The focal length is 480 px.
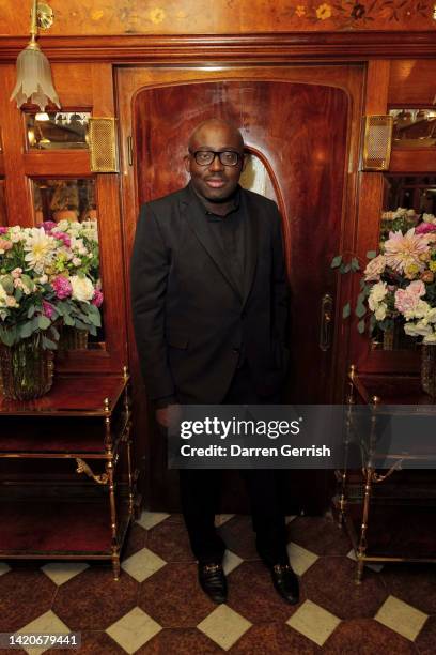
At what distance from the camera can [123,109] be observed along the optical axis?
2.00 meters

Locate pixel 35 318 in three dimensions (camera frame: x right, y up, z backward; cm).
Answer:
(-69, 3, -180)

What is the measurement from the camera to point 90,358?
224 cm

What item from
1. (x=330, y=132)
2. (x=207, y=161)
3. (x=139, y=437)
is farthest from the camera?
(x=139, y=437)

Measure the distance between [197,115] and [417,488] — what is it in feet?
6.64

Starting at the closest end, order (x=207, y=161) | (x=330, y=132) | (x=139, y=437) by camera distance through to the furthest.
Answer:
(x=207, y=161)
(x=330, y=132)
(x=139, y=437)

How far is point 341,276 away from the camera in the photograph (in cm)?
216

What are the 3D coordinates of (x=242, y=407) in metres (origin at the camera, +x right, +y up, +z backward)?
(0.10, -0.32, -1.91)

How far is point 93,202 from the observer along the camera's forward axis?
2105mm

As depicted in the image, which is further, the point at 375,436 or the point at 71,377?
the point at 71,377

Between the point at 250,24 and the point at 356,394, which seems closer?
the point at 250,24

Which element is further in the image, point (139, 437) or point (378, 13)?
point (139, 437)

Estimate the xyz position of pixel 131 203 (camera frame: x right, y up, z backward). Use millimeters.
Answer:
(-376, 540, -2084)

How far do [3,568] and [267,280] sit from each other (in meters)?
1.66

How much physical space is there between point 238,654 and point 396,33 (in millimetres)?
2359

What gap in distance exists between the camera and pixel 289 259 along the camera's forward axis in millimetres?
2127

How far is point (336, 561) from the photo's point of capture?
6.88ft

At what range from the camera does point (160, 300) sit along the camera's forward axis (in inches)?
69.8

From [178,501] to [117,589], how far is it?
55 cm

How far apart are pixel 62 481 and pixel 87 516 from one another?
26 cm

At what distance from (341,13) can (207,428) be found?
172 centimetres

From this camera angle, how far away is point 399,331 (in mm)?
2188

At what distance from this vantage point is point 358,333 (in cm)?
219
